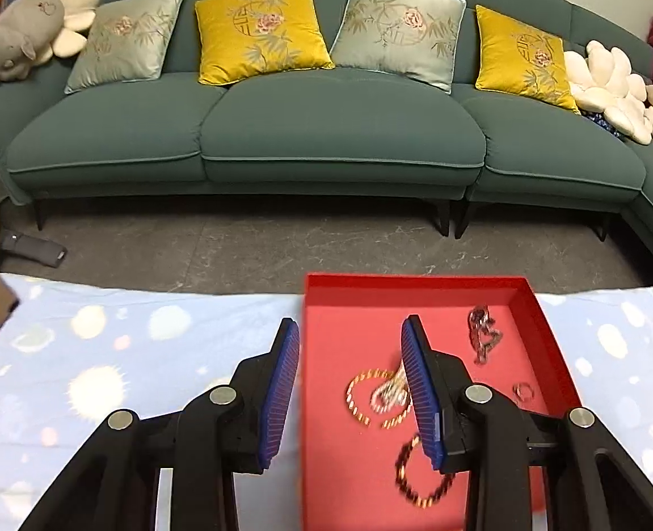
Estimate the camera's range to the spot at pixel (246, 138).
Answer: 29.6 inches
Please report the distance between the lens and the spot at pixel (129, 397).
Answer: 10.8 inches
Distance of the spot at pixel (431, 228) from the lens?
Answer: 42.5 inches
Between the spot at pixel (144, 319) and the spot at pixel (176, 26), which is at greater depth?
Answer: the spot at pixel (176, 26)
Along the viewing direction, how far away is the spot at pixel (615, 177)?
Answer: 31.5 inches
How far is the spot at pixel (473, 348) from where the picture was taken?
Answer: 13.1 inches
